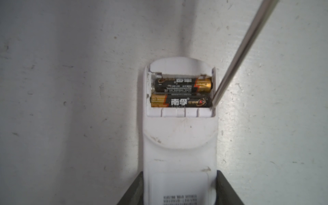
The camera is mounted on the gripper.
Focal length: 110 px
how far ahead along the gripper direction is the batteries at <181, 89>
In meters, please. 0.023
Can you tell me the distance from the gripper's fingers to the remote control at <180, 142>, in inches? 1.4
